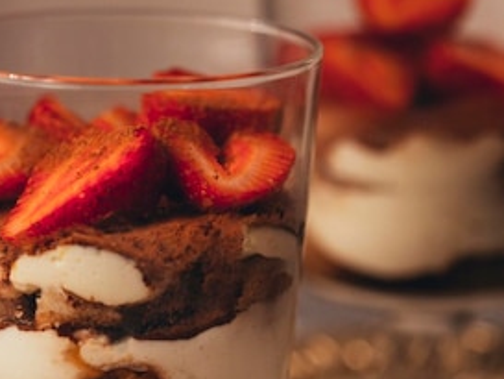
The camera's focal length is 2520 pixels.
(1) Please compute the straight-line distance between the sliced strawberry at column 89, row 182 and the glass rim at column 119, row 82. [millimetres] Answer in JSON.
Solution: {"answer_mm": 23}
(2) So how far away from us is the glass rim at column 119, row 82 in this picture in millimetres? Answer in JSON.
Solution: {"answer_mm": 505}
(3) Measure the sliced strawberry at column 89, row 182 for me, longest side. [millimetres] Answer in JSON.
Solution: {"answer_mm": 35}
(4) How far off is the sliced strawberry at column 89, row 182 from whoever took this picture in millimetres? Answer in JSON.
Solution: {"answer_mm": 493}
